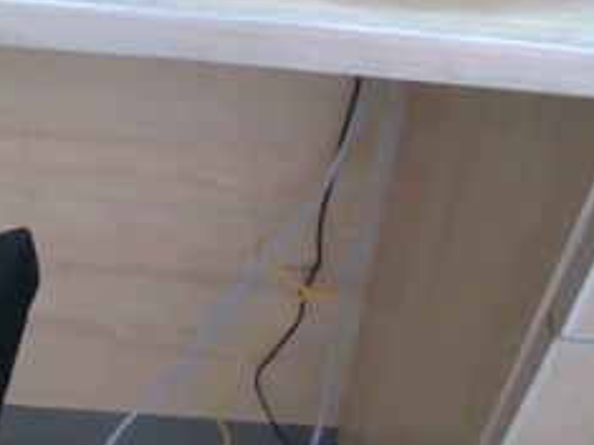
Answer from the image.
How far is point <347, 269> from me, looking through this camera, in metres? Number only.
1.041
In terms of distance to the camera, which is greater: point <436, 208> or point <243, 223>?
point <243, 223>
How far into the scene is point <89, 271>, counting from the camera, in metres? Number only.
1.076
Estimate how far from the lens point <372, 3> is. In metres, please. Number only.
0.290
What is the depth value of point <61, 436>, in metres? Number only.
1.234
